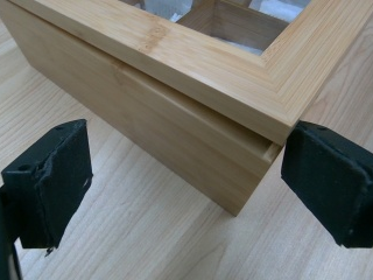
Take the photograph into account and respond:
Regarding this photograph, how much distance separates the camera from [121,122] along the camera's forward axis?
0.571ft

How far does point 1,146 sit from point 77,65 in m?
0.093

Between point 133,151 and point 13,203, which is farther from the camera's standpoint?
point 133,151

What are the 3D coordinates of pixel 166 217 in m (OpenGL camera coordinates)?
(-0.013, -0.049, -0.159)

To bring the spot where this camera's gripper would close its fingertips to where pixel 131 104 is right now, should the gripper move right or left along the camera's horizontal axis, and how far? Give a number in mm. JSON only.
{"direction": "left", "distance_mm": 34}

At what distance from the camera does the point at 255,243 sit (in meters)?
0.152

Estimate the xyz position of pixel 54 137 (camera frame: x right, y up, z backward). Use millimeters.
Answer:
(-46, 1, -85)

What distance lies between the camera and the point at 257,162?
10.4cm

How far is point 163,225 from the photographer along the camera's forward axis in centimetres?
15.6

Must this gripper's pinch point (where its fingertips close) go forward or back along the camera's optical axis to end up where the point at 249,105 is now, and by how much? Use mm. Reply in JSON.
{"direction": "back", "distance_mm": 22}

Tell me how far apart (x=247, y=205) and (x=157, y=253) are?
0.207ft

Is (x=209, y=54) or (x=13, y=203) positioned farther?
(x=209, y=54)

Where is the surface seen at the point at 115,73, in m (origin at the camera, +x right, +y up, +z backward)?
(-0.037, 0.035, -0.129)

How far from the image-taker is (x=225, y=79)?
95 millimetres

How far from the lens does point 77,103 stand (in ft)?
0.680

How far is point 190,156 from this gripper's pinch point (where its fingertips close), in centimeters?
2.9

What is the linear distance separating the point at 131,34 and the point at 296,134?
0.236ft

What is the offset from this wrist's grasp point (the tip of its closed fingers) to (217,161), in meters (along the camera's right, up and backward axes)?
(0.013, -0.008, -0.012)

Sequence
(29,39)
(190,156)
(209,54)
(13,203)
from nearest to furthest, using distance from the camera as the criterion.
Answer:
(13,203), (209,54), (190,156), (29,39)

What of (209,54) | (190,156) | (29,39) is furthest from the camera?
(29,39)

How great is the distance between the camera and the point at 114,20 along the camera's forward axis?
9.9cm

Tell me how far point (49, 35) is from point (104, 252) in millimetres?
138

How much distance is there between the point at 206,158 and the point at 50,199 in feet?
0.253

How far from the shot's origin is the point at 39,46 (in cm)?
17.9

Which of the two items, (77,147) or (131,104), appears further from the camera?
(131,104)

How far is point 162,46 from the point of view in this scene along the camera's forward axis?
3.60 inches

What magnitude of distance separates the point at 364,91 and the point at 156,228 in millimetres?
200
